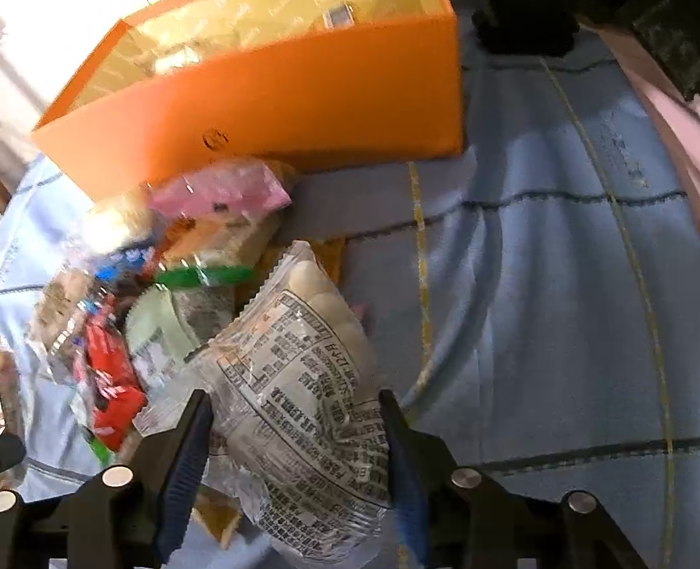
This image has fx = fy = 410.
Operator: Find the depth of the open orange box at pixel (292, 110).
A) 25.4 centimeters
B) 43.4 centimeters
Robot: A
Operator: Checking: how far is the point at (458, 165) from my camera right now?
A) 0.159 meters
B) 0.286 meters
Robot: B
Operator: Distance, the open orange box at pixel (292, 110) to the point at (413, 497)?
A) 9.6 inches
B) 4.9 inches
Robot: A
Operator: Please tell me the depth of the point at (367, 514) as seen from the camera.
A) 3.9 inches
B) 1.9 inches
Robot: A
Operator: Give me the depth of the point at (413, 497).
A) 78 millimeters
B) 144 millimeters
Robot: A
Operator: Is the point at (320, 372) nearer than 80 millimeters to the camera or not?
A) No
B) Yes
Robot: A
